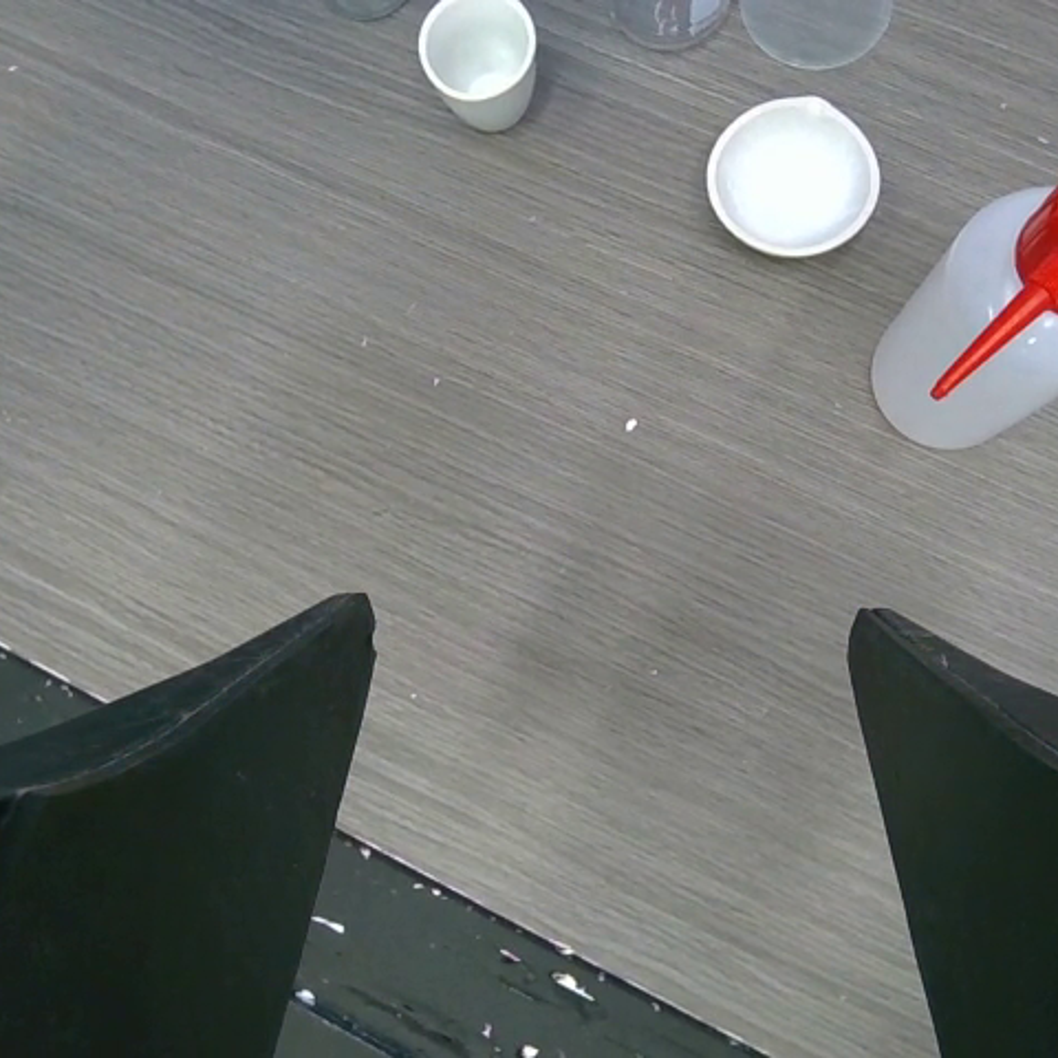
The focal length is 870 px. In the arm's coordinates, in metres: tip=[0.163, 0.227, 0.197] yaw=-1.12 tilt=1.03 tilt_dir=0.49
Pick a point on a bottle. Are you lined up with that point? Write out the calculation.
Bottle: at (1039, 298)
Where the gripper would land if it went straight down: (647, 650)
Offset right in the image ≈ 0.097 m
Offset up in the image ≈ 0.079 m
Image right, in the arm's axes = (cos(yaw), sin(yaw)) = (cos(-1.12), sin(-1.12)) = (0.436, -0.900)
Image up, in the arm's axes = (-sin(yaw), cos(yaw)) = (0.900, 0.436)
Move = offset right · image right + offset up · image up = 0.097 · (0.436, -0.900) + 0.079 · (0.900, 0.436) = (0.113, -0.053) m
Goal = tip + move = (0.163, 0.227) + (0.113, -0.053) = (0.276, 0.174) m
Length of the move = √(0.113² + (-0.053)²) = 0.125 m
Lined up (within 0.02 m)? 0.125 ≥ 0.02, so no
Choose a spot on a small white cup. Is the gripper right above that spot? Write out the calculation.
Small white cup: at (474, 42)
Where the gripper would land if it went straight down: (647, 650)
Offset right in the image ≈ -0.067 m
Offset up in the image ≈ 0.236 m
Image right, in the arm's axes = (cos(yaw), sin(yaw)) = (cos(-1.12), sin(-1.12)) = (0.436, -0.900)
Image up, in the arm's axes = (-sin(yaw), cos(yaw)) = (0.900, 0.436)
Move = offset right · image right + offset up · image up = -0.067 · (0.436, -0.900) + 0.236 · (0.900, 0.436) = (0.183, 0.163) m
Goal = tip + move = (0.163, 0.227) + (0.183, 0.163) = (0.346, 0.390) m
Length of the move = √(0.183² + 0.163²) = 0.245 m
Lined up (within 0.02 m)? 0.245 ≥ 0.02, so no
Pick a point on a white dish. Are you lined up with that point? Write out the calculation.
White dish: at (792, 166)
Where the gripper would land if it went straight down: (647, 650)
Offset right in the image ≈ 0.057 m
Offset up in the image ≈ 0.189 m
Image right, in the arm's axes = (cos(yaw), sin(yaw)) = (cos(-1.12), sin(-1.12)) = (0.436, -0.900)
Image up, in the arm's axes = (-sin(yaw), cos(yaw)) = (0.900, 0.436)
Move = offset right · image right + offset up · image up = 0.057 · (0.436, -0.900) + 0.189 · (0.900, 0.436) = (0.195, 0.031) m
Goal = tip + move = (0.163, 0.227) + (0.195, 0.031) = (0.358, 0.258) m
Length of the move = √(0.195² + 0.031²) = 0.197 m
Lined up (within 0.02 m)? 0.197 ≥ 0.02, so no
